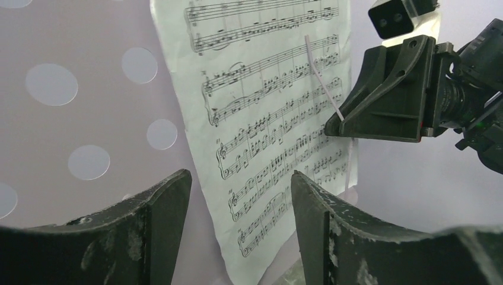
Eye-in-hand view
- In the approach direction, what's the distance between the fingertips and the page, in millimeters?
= 76
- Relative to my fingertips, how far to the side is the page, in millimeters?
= right by 11
